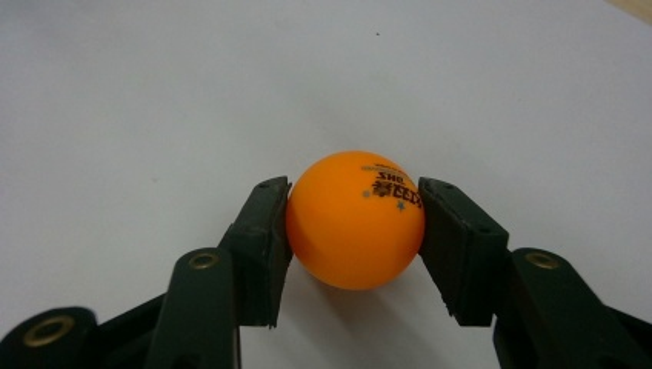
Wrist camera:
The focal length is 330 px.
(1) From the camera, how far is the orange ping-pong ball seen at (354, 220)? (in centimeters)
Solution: 7.6 centimeters
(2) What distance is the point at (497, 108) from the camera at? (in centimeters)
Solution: 15.4 centimeters
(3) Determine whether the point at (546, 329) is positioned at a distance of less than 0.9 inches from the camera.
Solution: No
